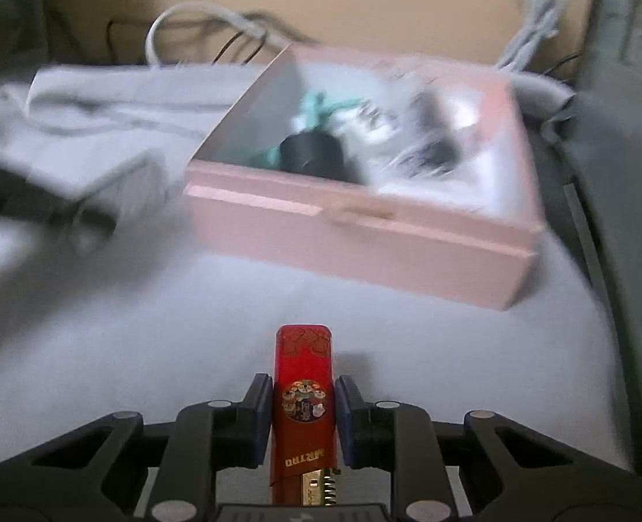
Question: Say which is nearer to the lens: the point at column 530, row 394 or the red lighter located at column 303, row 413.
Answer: the red lighter located at column 303, row 413

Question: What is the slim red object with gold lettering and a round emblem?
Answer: A lighter.

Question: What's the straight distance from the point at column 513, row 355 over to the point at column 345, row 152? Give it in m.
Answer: 0.169 metres

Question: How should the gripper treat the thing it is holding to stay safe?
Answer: Grip gently and keep it away from heat.

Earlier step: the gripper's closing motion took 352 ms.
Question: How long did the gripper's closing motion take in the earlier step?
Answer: 352 ms.

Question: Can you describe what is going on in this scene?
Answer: A black two-fingered gripper is holding a red lighter upright over a pale, cloth-like surface. Behind it sits an open pink box with a few blurry items inside, including something teal and something black. Some cables run along the back.

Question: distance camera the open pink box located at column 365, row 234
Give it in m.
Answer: 0.231 metres

